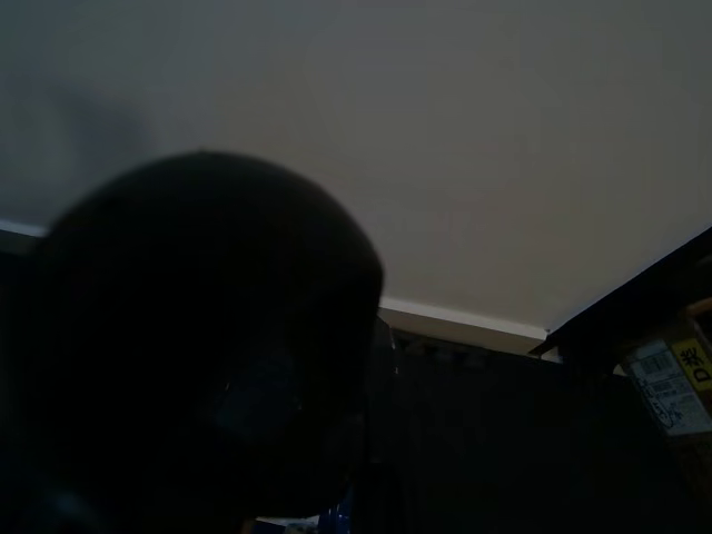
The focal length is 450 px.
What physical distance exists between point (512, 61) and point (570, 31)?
0.043m

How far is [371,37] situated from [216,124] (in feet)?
0.608

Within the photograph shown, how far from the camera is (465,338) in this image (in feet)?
2.442

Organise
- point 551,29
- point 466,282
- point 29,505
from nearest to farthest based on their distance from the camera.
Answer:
point 29,505, point 551,29, point 466,282

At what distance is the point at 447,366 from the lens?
0.735 metres

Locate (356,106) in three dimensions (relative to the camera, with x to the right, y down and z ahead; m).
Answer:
(0.000, -0.138, 0.407)

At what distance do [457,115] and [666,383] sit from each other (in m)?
0.587

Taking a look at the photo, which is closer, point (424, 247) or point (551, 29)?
point (551, 29)

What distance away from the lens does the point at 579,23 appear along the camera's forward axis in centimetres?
31.8

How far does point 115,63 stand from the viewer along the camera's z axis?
0.411 m

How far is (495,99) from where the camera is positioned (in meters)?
0.378

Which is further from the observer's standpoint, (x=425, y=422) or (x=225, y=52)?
(x=425, y=422)

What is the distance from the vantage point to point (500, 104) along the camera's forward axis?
38.2 cm

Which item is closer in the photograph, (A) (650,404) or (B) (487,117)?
(B) (487,117)

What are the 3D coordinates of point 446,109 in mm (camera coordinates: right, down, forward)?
(78, -131, 394)

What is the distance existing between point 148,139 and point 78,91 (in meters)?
0.074

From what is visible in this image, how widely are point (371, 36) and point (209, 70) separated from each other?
0.150m

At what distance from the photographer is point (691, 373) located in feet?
2.170

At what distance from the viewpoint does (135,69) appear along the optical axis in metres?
0.413

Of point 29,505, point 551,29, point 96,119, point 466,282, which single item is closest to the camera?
point 29,505

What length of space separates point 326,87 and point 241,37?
7.9 cm

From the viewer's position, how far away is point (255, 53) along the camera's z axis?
0.380 meters

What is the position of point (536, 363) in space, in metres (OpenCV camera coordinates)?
(0.303, 0.174, 0.762)
